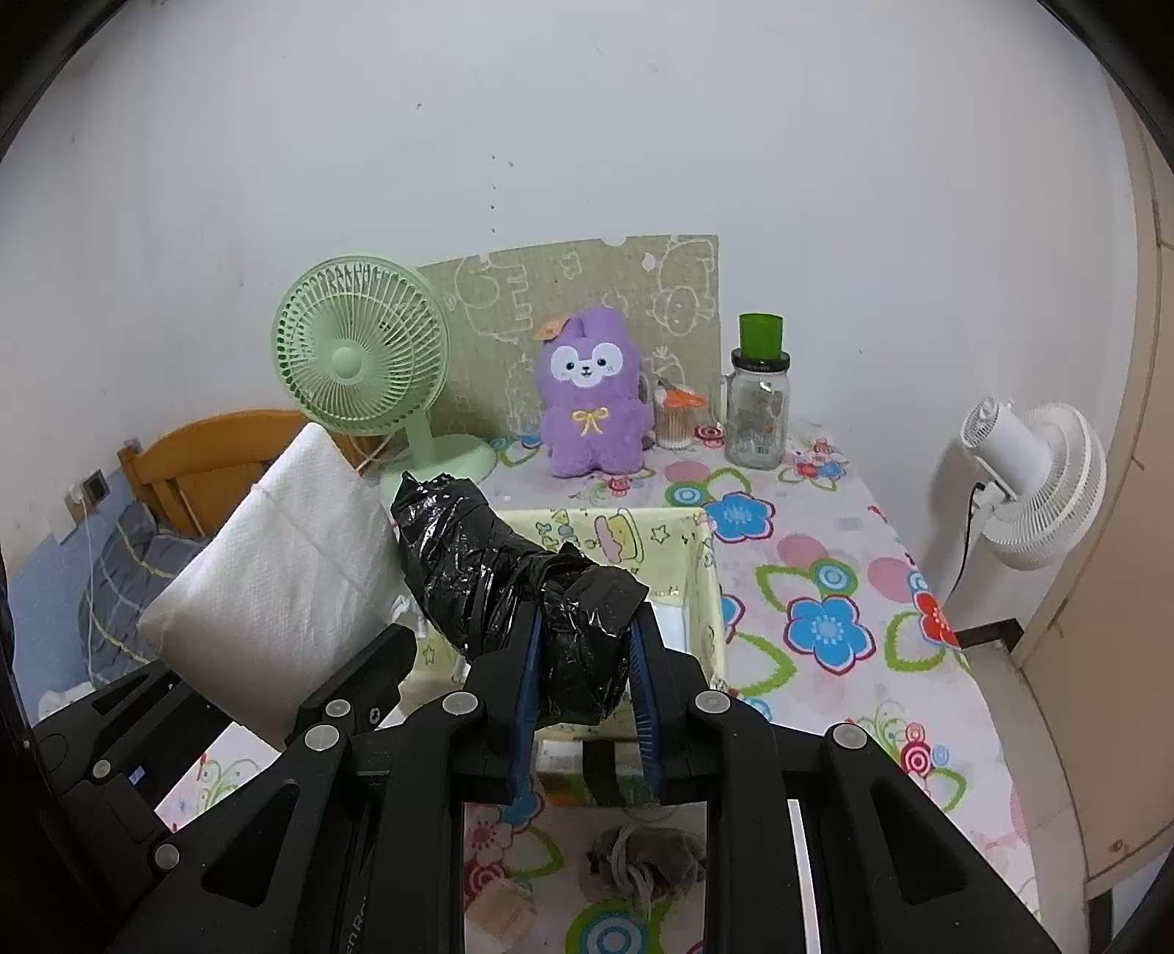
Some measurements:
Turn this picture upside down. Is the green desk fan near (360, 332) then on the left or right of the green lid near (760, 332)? right
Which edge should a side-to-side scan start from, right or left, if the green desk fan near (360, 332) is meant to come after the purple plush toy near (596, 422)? right
